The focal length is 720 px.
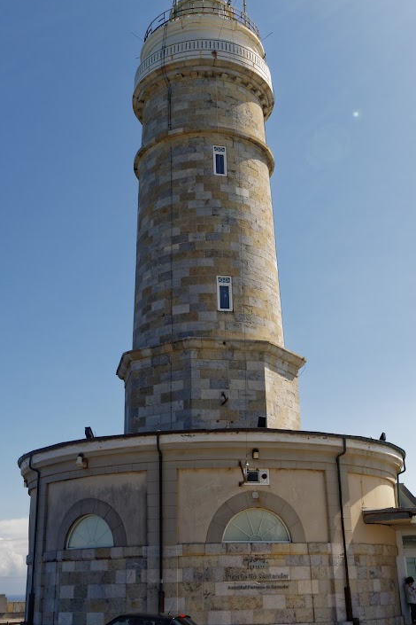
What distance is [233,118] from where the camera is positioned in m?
25.0

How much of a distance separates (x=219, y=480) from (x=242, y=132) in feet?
41.3

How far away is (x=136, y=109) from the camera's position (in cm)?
2730

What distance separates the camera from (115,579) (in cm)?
1761

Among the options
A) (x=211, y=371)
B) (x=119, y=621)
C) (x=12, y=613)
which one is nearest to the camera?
(x=119, y=621)

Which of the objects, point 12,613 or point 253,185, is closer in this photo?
point 253,185

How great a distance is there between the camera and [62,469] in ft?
64.3

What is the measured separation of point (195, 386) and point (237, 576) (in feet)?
19.0

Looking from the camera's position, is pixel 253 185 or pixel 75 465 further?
pixel 253 185

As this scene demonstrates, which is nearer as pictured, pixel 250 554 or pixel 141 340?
pixel 250 554

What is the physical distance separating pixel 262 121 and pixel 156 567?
16538 millimetres

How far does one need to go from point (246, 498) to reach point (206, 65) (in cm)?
1522

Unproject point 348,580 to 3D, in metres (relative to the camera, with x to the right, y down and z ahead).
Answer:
(3.42, 6.51, 17.96)

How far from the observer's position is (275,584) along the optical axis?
17.3m

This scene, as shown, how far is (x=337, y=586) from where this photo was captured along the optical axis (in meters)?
17.8

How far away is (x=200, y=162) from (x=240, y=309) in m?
5.36

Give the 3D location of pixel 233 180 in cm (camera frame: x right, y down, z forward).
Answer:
(86, -448, 2417)

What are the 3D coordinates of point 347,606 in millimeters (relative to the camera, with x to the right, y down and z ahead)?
(3349, 7050, 17742)

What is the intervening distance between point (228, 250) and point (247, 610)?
10836mm

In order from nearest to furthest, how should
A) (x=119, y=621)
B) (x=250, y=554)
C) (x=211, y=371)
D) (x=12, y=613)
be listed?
(x=119, y=621)
(x=250, y=554)
(x=211, y=371)
(x=12, y=613)

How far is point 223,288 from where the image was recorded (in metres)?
22.8

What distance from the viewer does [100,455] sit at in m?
18.6

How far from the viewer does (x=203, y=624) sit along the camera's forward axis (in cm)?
1678
